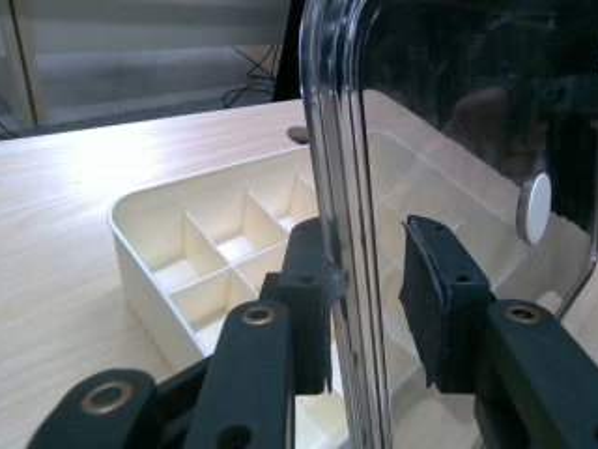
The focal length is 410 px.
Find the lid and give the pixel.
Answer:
(475, 85)

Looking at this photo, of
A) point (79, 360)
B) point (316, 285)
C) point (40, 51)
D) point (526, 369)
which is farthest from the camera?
point (40, 51)

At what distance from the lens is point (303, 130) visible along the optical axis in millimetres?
544

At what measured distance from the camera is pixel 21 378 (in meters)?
0.25

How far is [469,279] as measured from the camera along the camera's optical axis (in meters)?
0.07

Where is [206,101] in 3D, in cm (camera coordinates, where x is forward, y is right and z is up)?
(172.8, -38.3, 51.2)

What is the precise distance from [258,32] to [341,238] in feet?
5.73

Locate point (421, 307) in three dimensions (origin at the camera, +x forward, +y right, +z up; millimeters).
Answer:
(88, 27, -18)

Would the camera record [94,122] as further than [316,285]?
Yes

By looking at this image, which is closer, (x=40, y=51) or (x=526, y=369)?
(x=526, y=369)

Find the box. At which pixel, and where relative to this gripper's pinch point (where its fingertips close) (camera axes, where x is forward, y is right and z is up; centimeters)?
(148,219), offset (18.0, -12.3, 1.1)

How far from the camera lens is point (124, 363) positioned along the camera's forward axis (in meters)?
0.27

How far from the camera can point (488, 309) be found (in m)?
0.07

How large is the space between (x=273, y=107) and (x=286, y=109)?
0.75 inches

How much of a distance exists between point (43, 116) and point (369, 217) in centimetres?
161.4

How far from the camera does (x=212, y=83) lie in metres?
1.83

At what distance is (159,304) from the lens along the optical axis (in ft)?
0.77

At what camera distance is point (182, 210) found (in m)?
0.31

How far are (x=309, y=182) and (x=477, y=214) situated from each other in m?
0.21
